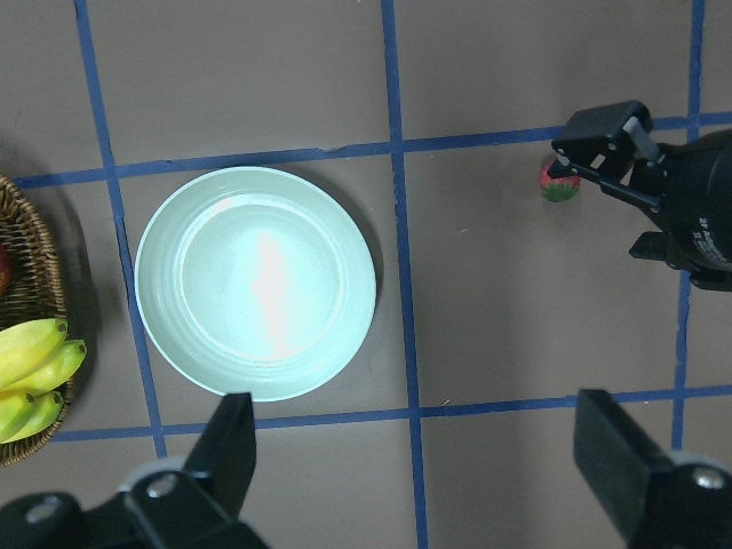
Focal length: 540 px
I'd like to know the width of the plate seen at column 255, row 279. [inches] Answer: 7.8 in
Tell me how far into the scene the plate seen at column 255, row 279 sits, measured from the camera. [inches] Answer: 17.9 in
